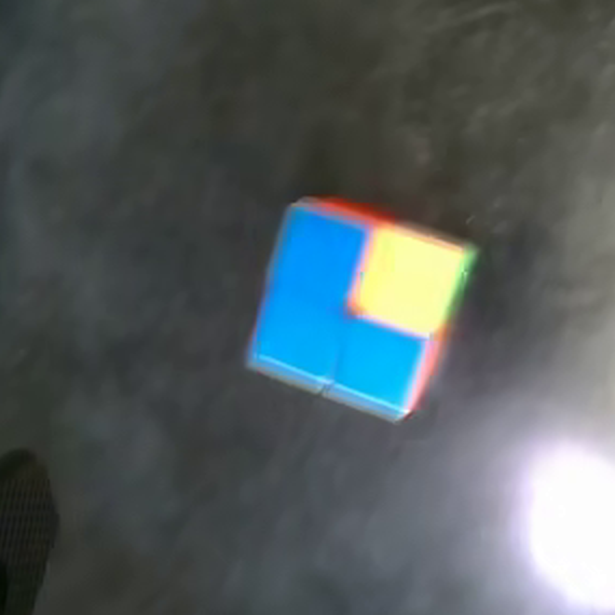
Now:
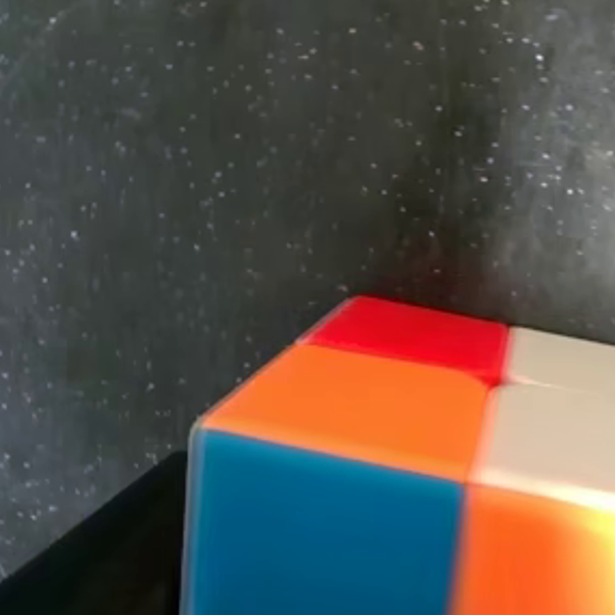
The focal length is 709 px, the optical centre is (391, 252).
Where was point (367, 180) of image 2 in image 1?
[277, 177]
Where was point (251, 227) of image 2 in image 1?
[227, 197]
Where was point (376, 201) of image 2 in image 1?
[280, 186]
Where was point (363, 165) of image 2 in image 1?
[275, 171]
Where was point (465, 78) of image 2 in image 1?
[317, 137]
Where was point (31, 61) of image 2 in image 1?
[133, 121]
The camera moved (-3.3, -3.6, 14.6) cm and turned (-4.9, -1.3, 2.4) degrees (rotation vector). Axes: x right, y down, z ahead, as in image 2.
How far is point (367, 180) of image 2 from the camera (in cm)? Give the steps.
In image 1: (277, 177)
Lens distortion: small
Corrected for the turn = (277, 177) rotated by (4.9, 1.3, -2.4) degrees = (288, 120)
Parallax in x = 288 - 367 = -79 px
Pixels from centre = 288 - 391 = -103 px
Depth = (focal length · move right - pixels from centre · move ahead) / parallax = (709 · (-3.3) - (-103) · 14.6) / (-79) = (-2339.7 - (-1503.8)) / (-79) = -835.9 / (-79) = 10.6 cm
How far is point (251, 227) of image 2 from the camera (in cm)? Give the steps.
In image 1: (227, 197)
Lens distortion: small
Corrected for the turn = (227, 197) rotated by (4.9, 1.3, -2.4) degrees = (239, 143)
Parallax in y = 143 - 227 = -84 px
Pixels from centre = 143 - 252 = -109 px
Depth = (focal length · move down - pixels from centre · move ahead) / parallax = (709 · (-3.6) - (-109) · 14.6) / (-84) = (-2552.4 - (-1591.4)) / (-84) = -961 / (-84) = 11.4 cm
